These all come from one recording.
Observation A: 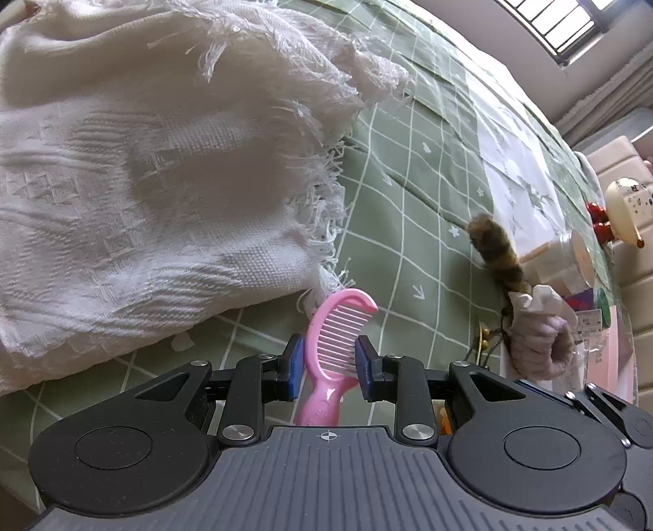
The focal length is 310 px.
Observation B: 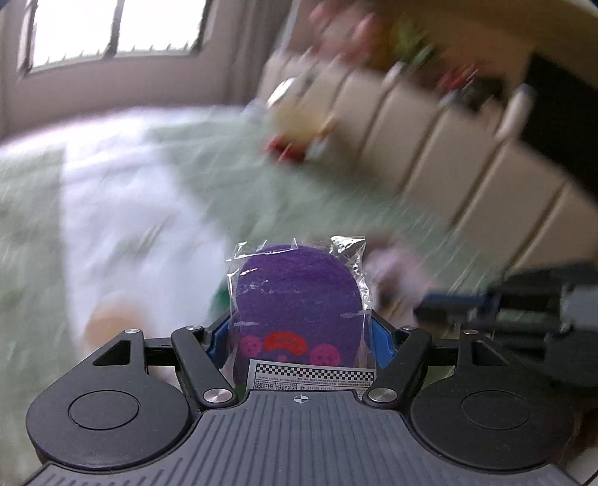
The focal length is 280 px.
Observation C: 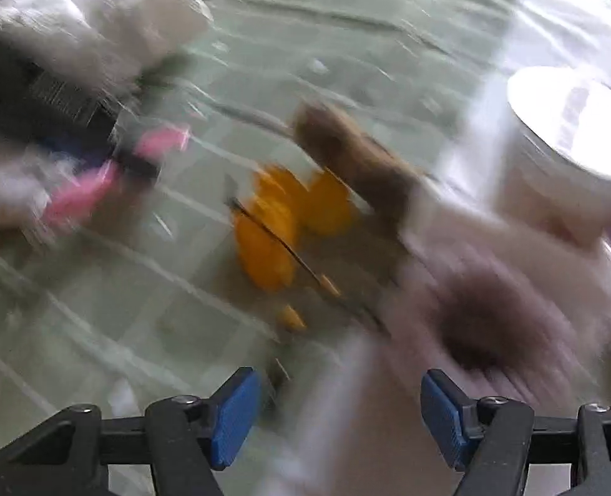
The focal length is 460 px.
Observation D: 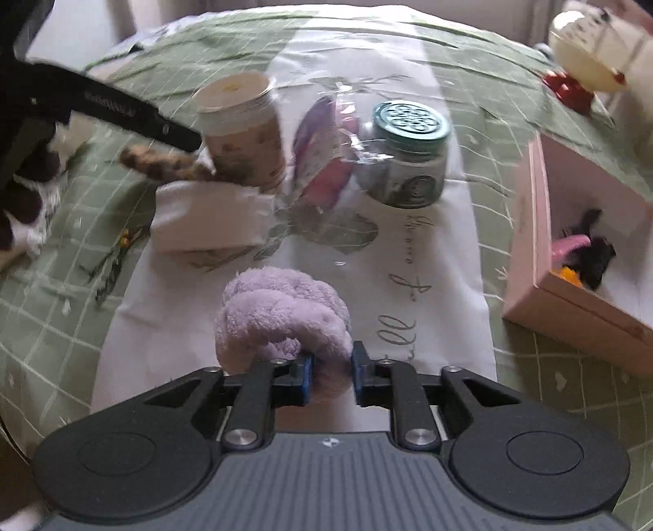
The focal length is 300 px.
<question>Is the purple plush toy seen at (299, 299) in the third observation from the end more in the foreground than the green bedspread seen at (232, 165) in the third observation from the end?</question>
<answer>Yes</answer>
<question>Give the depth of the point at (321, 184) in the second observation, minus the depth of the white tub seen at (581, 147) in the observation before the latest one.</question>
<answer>61.3 centimeters</answer>
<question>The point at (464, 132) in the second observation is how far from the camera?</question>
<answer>~60.4 centimeters</answer>
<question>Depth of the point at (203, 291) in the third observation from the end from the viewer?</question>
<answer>~40.5 centimeters</answer>
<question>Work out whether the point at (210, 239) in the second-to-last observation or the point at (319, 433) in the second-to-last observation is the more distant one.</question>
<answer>The point at (210, 239) in the second-to-last observation</answer>
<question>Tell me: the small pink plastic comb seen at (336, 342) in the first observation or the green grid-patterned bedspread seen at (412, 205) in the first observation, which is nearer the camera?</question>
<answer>The small pink plastic comb</answer>
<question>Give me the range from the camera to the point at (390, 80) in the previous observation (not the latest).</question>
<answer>~35.5 centimeters</answer>
